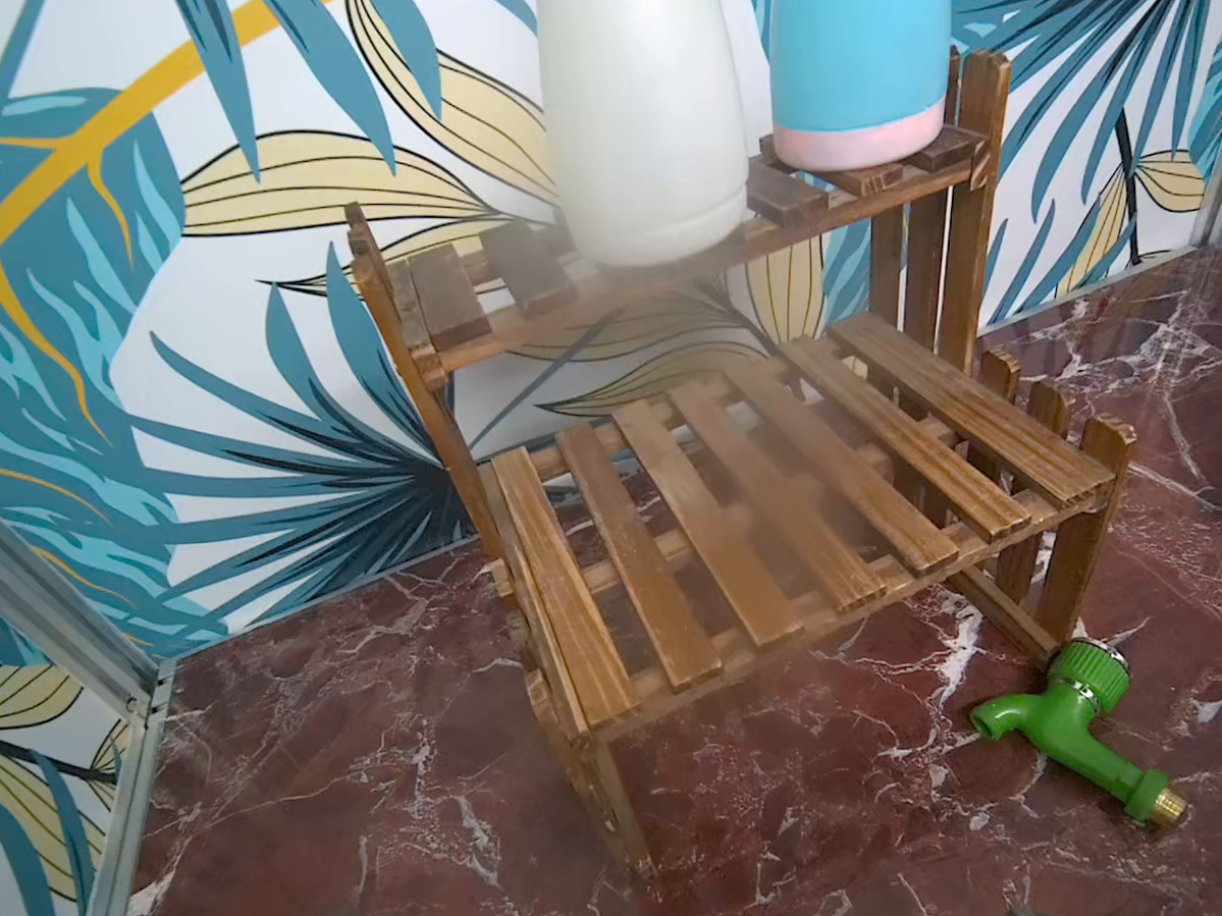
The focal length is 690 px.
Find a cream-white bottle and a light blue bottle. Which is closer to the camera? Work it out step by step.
Cream-white bottle: pixel (639, 78), depth: about 24.8 cm
Light blue bottle: pixel (856, 2), depth: about 28.6 cm
Compare the depths: 24.8 < 28.6
Closer to the camera: cream-white bottle
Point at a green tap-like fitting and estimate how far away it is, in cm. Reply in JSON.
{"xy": [1087, 681], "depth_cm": 39.5}
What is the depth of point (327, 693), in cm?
53.1
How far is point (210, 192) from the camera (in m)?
0.442
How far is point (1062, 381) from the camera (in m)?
0.642
